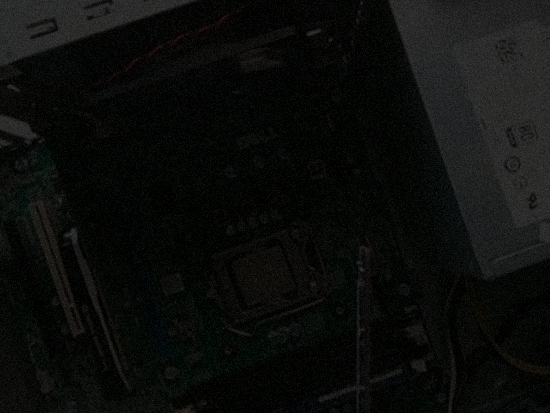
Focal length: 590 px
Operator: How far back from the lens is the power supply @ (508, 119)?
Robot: Around 234 millimetres.
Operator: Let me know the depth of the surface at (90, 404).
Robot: Looks like 377 millimetres.
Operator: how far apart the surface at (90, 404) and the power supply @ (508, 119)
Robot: Approximately 301 millimetres.
